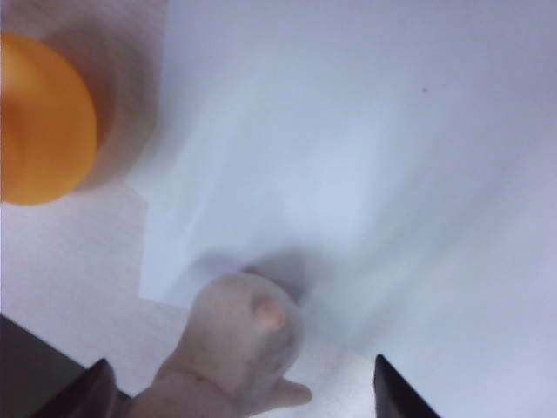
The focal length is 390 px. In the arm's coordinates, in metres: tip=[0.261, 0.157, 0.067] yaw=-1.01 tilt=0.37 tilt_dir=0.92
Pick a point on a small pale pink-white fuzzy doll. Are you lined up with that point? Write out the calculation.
Small pale pink-white fuzzy doll: pixel (240, 341)
Where the gripper would land: (251, 348)
Error right in the picture ≈ -0.003 m
Error up in the picture ≈ 0.002 m
Picture right, in the arm's axes = (cos(yaw), sin(yaw)) = (cos(-1.01), sin(-1.01)) = (0.532, -0.847)
Picture up, in the arm's axes = (-sin(yaw), cos(yaw)) = (0.847, 0.532)
Move = error right × picture right + error up × picture up = -0.003 × (0.532, -0.847) + 0.002 × (0.847, 0.532) = (0.000, 0.004) m
New position = tip + move = (0.261, 0.157) + (0.000, 0.004) = (0.261, 0.161) m
Length of the move = √(0.000² + 0.004²) = 0.004 m
Lined up (within 0.02 m)? 0.004 < 0.02, so yes
